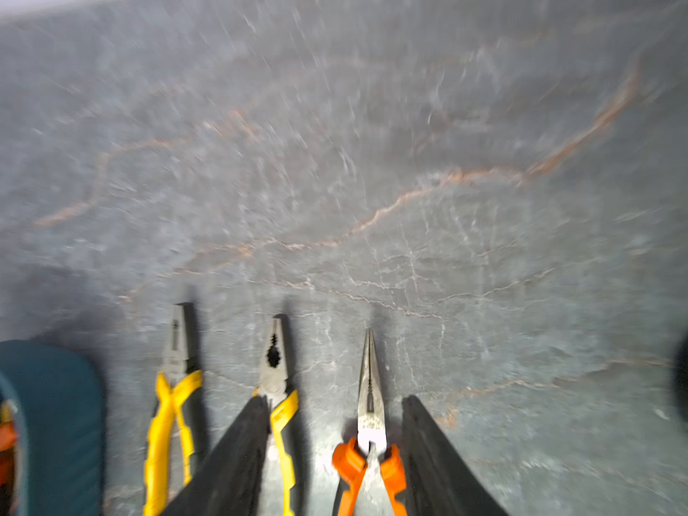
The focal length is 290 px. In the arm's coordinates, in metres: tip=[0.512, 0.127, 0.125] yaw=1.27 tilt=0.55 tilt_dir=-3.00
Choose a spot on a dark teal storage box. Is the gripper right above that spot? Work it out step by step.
Dark teal storage box: at (40, 375)
Where the gripper would land: (372, 333)
Gap right in the image ≈ -0.256 m
Gap up in the image ≈ -0.040 m
Image right, in the arm's axes = (cos(yaw), sin(yaw)) = (cos(1.27), sin(1.27)) = (0.296, 0.955)
Image up, in the arm's axes = (-sin(yaw), cos(yaw)) = (-0.955, 0.296)
Move = gap right × image right + gap up × image up = -0.256 × (0.296, 0.955) + (-0.040) × (-0.955, 0.296) = (-0.038, -0.256) m
Target = tip + move = (0.512, 0.127) + (-0.038, -0.256) = (0.474, -0.129) m
Length of the move = √((-0.038)² + (-0.256)²) = 0.259 m
Lined up (within 0.02 m)? 0.259 ≥ 0.02, so no
